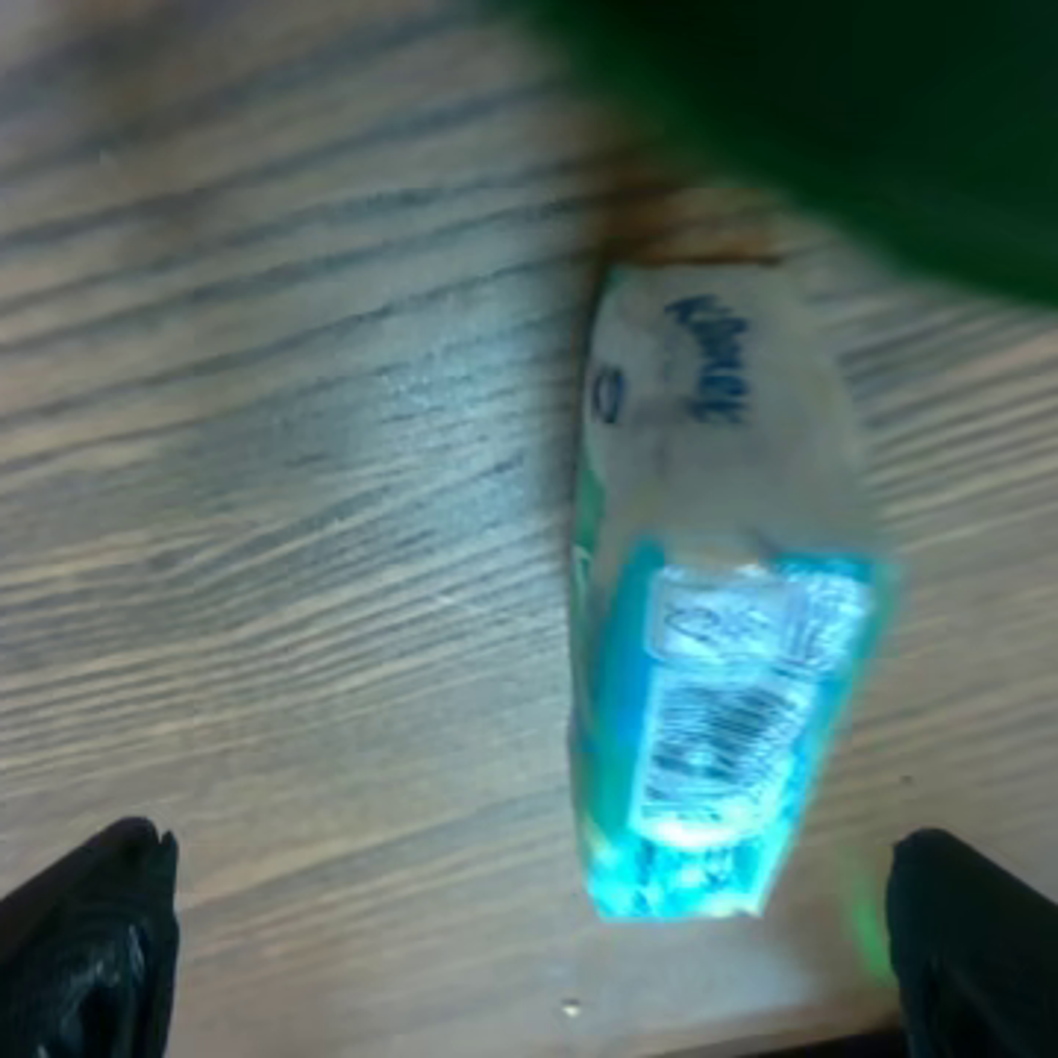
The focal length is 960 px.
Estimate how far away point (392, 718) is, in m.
0.18
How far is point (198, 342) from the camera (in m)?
0.12
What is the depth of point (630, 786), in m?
0.11
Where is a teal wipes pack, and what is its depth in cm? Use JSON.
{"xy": [736, 577], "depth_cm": 8.3}
